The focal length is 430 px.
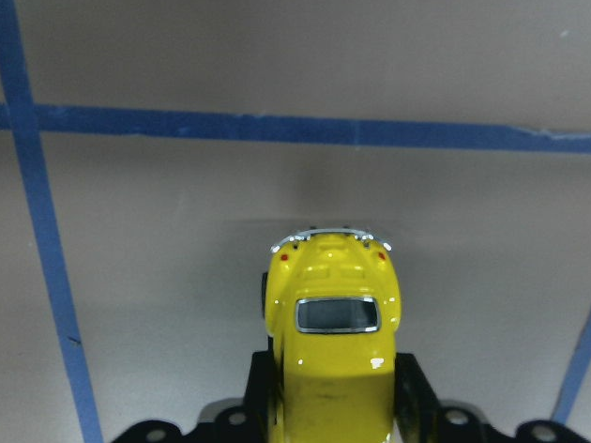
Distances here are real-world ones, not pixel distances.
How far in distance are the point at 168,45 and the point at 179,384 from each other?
153 millimetres

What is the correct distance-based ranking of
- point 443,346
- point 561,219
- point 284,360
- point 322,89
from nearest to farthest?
point 284,360
point 322,89
point 561,219
point 443,346

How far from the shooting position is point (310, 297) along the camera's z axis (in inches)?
5.36

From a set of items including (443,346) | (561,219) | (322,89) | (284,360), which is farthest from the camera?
(443,346)

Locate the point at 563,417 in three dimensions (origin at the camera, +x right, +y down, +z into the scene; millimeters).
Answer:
(141, 103, 226)

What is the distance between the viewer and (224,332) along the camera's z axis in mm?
200

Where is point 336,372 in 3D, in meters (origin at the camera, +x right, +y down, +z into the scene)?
(0.012, 0.046, 0.133)

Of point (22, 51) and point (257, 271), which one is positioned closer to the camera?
point (22, 51)

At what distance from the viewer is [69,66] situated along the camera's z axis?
153mm

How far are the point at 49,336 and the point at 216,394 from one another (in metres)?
0.082

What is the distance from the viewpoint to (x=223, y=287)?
0.191 m

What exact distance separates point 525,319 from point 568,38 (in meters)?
0.120

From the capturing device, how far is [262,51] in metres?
0.152

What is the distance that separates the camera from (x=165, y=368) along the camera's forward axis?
8.19 inches

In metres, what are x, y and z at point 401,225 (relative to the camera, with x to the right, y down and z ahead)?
(0.044, 0.002, 0.180)

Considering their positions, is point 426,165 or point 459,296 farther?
point 459,296

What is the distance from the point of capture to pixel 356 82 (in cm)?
15.7

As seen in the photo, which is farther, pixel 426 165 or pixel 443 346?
pixel 443 346

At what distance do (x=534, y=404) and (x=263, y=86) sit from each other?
0.206 meters

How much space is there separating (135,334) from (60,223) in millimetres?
60

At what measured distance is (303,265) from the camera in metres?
0.142

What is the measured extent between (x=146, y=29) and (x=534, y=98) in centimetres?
14.1

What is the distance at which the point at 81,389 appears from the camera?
0.697 feet
